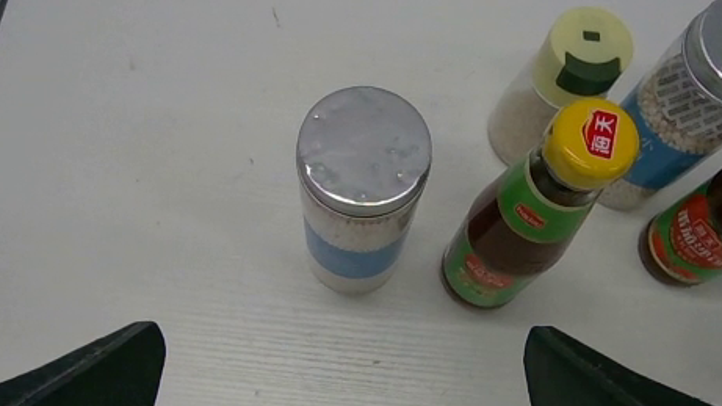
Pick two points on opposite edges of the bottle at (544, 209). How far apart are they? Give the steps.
True span ≈ 4.0 cm
Edge pixels: (505, 172), (572, 236)
Apparent span = sqrt((572 - 505)^2 + (236 - 172)^2) = 93 px
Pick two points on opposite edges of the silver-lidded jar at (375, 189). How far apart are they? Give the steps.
True span ≈ 5.0 cm
Edge pixels: (301, 189), (422, 189)
Apparent span = 422 - 301 = 121 px
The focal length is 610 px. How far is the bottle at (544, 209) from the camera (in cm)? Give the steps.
Distance from the camera = focal length * true span / apparent span = 610 * 4.0 / 93 = 26.2 cm
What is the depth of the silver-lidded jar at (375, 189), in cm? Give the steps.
Distance from the camera = focal length * true span / apparent span = 610 * 5.0 / 121 = 25.2 cm
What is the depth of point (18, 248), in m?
0.384
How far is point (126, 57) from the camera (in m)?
0.427
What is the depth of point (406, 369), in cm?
37.5
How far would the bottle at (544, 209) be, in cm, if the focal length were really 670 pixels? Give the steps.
Distance from the camera = focal length * true span / apparent span = 670 * 4.0 / 93 = 28.8 cm
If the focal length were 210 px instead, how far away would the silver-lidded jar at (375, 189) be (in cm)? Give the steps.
Distance from the camera = focal length * true span / apparent span = 210 * 5.0 / 121 = 8.7 cm
